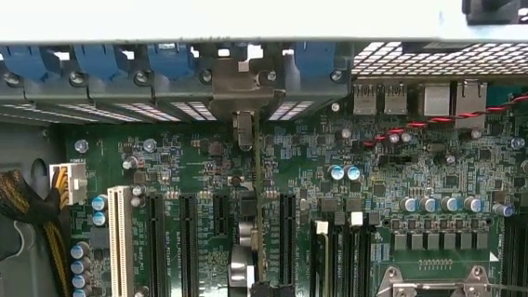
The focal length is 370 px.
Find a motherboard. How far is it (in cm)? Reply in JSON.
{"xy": [383, 229], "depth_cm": 23.1}
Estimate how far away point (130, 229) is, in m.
0.224
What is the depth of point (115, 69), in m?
0.104
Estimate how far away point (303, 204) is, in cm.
22.8
